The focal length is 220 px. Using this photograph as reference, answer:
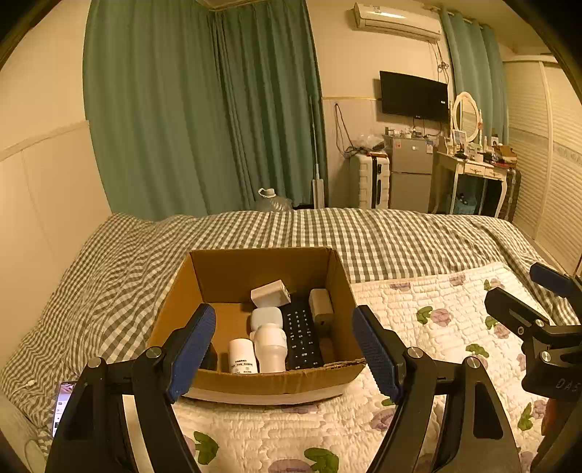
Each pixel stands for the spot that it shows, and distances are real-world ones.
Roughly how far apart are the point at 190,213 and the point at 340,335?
1362 mm

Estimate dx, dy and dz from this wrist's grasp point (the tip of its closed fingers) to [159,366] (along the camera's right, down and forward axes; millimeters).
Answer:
(-45, 9, -65)

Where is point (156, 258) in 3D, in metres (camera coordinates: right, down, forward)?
(-0.293, 0.021, 0.461)

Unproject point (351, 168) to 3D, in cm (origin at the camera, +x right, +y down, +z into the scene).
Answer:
(60.8, -70.8, 180.9)

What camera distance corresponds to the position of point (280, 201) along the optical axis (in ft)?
5.406

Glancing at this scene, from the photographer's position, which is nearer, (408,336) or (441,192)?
(408,336)

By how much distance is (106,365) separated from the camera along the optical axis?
6.1 cm

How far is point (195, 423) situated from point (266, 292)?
0.219 metres

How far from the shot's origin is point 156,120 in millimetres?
986

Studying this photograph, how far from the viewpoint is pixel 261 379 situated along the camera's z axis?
0.556ft

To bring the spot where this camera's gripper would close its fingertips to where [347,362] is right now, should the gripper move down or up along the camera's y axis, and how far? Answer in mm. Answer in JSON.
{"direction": "down", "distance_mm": 66}

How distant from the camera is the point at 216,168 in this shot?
173.9 cm

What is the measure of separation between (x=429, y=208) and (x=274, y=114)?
72.82 inches

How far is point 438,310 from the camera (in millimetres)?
320

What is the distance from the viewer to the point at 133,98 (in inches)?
30.52

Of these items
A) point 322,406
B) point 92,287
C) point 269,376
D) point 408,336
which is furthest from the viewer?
point 92,287

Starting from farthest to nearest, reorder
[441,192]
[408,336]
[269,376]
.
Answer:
[441,192] → [408,336] → [269,376]

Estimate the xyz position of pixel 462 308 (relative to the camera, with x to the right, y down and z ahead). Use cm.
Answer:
(33.6, 11.1, 30.7)

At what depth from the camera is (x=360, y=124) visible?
177.3 centimetres

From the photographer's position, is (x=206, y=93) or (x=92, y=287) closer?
(x=92, y=287)

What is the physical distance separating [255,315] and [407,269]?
11.78 inches

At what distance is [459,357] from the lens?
231 millimetres

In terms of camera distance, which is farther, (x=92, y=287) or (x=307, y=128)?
(x=307, y=128)

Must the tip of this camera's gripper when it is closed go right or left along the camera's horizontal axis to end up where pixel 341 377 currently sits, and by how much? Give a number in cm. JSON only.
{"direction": "right", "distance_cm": 5.7}

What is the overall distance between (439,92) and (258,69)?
1.783m

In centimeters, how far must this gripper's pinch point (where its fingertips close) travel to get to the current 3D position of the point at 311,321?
19.1

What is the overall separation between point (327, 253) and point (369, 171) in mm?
1555
